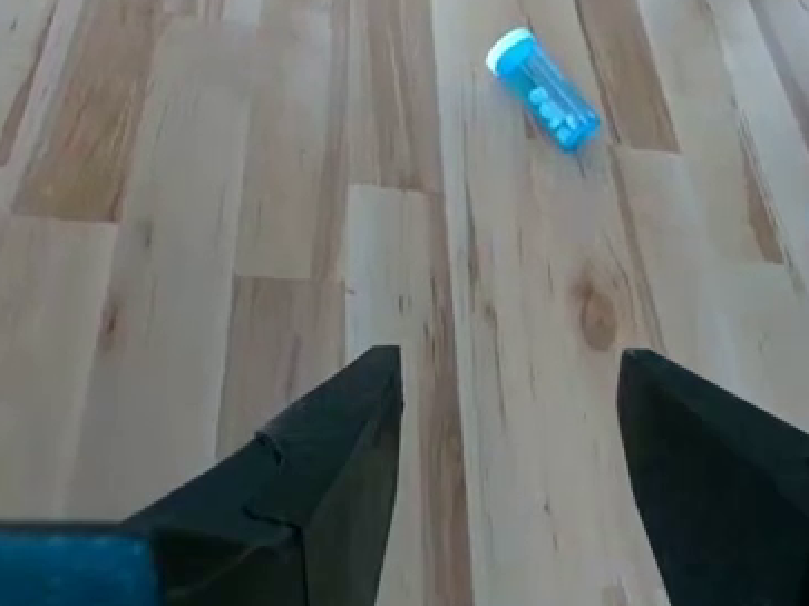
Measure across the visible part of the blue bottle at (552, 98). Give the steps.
Physical size ≈ 6.4 cm
Edge pixels: (501, 41), (587, 137)
Size in the image = √((587 − 501)² + (137 − 41)²) = 129 px
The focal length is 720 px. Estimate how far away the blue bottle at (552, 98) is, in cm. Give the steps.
Distance = focal length × physical size ÷ size in the image = 720 × 6.4 ÷ 129 = 35.7 cm
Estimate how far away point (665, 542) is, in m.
0.09
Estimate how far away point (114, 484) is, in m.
0.23
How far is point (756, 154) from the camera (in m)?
0.40
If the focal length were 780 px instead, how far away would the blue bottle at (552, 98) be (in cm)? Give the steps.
Distance = focal length × physical size ÷ size in the image = 780 × 6.4 ÷ 129 = 38.7 cm
